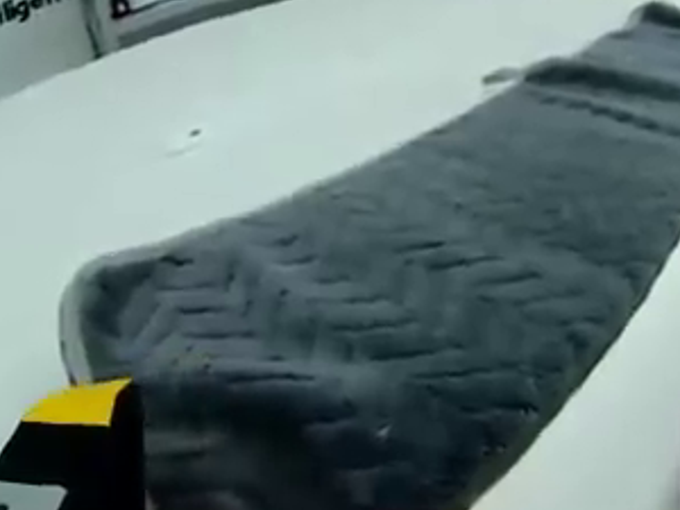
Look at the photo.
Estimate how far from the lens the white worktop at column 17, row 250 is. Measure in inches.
11.1 in
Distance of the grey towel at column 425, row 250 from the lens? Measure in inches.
8.5 in
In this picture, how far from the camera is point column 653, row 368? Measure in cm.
14.6 cm
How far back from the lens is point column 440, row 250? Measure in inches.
8.4 in
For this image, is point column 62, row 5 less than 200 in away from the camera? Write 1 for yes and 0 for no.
1
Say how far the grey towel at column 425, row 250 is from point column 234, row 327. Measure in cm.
9.0 cm
